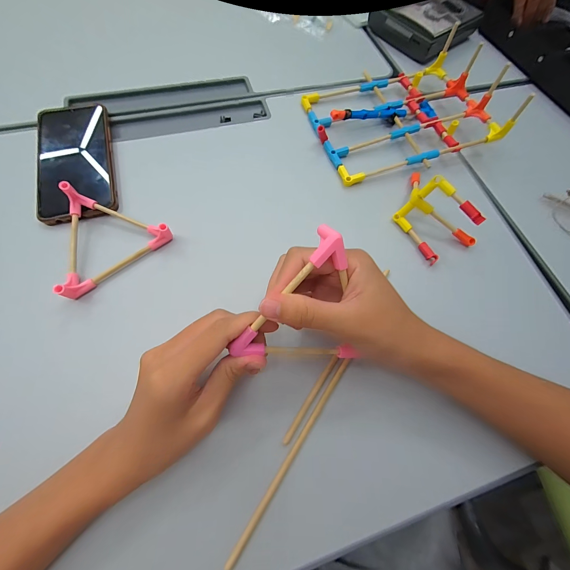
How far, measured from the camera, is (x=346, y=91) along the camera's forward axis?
382 mm

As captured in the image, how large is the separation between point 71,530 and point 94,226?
0.254 metres

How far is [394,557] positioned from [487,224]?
1.313 ft

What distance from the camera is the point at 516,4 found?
0.441m

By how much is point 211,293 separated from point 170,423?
151mm

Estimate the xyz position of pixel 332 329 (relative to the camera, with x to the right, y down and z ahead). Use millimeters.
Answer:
(30, 28, 165)

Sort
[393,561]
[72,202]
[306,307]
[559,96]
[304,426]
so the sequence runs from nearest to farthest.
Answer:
[306,307] < [304,426] < [72,202] < [393,561] < [559,96]

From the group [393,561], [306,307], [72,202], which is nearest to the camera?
[306,307]

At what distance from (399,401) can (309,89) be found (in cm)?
41.4

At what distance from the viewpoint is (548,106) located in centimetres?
42.6

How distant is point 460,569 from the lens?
0.320m

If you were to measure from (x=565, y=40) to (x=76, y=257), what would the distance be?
823 mm

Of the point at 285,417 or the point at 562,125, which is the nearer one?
the point at 285,417

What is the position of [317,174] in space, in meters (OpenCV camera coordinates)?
(0.040, -0.138, 0.334)

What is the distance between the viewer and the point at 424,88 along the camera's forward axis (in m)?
0.432

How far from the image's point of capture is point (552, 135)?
43.4 cm

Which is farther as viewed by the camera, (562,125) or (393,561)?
(562,125)

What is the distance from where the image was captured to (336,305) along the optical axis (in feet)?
0.552

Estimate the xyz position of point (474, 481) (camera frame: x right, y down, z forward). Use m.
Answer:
(0.157, 0.163, 0.222)

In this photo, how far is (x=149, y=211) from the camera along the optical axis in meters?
0.290

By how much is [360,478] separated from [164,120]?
45.6cm

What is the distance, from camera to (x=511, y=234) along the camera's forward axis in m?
0.314
